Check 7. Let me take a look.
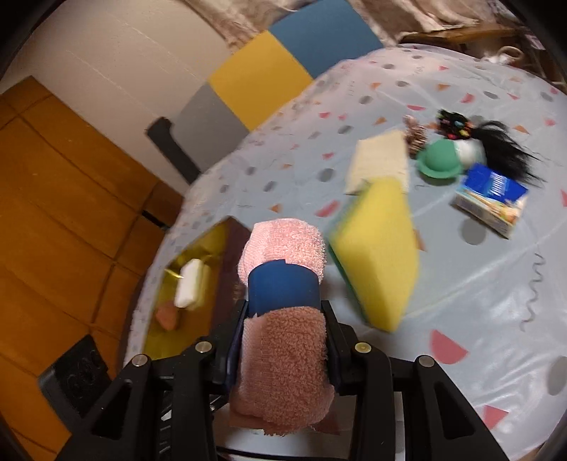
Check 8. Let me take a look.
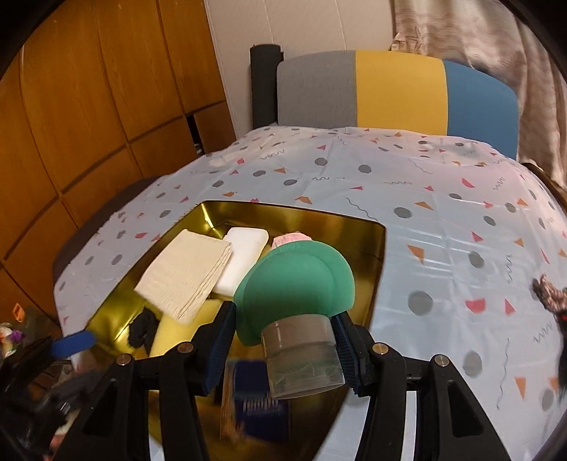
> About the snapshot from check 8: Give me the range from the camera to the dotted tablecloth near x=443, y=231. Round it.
26 centimeters.
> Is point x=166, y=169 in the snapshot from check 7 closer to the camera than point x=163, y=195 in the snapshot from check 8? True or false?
False.
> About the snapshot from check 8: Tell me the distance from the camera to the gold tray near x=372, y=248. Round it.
24 centimeters.
